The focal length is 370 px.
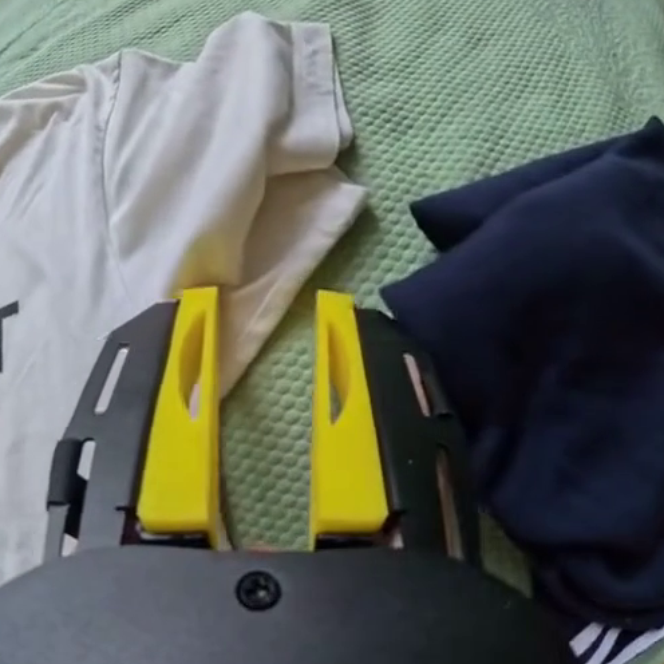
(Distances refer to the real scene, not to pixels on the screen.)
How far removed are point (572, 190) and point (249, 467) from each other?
0.195 m

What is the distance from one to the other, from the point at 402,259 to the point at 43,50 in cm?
40.4

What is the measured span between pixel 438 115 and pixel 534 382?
170 mm

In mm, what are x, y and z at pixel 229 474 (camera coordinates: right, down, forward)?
(-47, 68, 166)

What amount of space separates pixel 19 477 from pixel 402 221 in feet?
0.869

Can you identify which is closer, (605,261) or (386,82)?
(605,261)

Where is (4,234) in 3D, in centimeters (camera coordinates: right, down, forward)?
(-22.9, -6.7, 19.2)

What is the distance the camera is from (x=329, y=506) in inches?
2.57

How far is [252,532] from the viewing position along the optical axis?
0.530ft

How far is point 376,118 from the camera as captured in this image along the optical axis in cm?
20.3

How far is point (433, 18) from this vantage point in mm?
229

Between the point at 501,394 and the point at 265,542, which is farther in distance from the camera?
the point at 265,542

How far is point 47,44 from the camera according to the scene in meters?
0.242

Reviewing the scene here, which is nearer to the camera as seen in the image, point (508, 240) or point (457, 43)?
point (508, 240)

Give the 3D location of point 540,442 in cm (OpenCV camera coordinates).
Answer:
(8.3, 4.3, 13.4)

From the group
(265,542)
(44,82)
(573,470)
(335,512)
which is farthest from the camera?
(44,82)

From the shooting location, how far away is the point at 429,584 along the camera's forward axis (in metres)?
0.049

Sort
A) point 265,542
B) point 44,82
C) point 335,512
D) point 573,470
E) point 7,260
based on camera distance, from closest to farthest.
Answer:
point 335,512 → point 573,470 → point 265,542 → point 7,260 → point 44,82

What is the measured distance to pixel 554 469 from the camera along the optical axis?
0.131 metres

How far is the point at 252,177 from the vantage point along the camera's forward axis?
176 mm

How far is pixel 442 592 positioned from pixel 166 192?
21.3 centimetres

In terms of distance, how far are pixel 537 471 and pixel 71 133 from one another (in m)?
0.344

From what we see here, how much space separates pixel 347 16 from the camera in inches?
8.81
